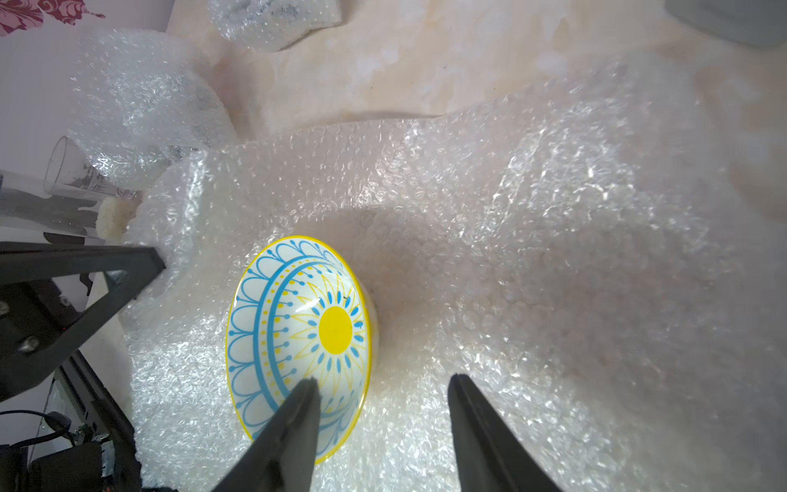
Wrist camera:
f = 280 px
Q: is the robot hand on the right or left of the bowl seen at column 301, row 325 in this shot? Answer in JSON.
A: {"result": "right"}
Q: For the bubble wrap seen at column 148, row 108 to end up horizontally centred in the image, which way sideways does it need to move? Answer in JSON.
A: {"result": "right"}
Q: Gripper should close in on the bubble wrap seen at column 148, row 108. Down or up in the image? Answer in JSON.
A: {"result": "up"}
